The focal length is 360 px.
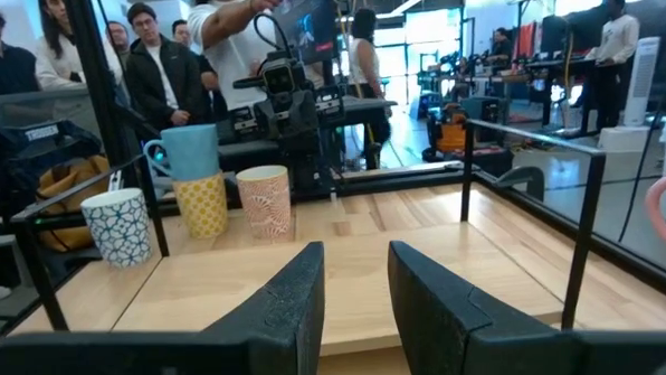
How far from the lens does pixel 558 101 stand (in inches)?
157.63

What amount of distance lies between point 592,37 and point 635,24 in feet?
1.092

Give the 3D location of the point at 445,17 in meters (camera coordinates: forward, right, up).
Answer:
(4.088, 1.260, 1.906)

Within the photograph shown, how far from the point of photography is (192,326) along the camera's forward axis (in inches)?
12.94

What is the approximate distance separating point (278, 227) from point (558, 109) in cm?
438.1

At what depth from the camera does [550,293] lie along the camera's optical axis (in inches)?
12.88

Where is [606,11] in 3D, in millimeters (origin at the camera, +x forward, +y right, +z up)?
(3677, 2753, 1767)

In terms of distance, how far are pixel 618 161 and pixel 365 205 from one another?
12.452ft

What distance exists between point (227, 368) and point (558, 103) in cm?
478.6

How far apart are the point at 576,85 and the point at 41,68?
15.551 feet

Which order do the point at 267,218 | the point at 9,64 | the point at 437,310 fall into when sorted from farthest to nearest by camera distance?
the point at 9,64 > the point at 267,218 > the point at 437,310

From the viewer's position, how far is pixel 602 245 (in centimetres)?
45.7

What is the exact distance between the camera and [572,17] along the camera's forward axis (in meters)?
3.781

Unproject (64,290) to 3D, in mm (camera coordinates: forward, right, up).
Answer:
(485, -372, -142)

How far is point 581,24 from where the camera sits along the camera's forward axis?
12.389 feet

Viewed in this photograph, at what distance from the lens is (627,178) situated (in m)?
2.973

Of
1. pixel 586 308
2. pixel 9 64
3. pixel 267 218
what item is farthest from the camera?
pixel 9 64

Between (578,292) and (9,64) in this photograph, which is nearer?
(578,292)

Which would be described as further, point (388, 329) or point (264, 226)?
point (264, 226)

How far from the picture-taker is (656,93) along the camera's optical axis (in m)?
3.616

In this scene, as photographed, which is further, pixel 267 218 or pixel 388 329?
pixel 267 218

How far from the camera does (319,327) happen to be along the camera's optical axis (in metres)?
0.086

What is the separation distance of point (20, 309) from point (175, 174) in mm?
280
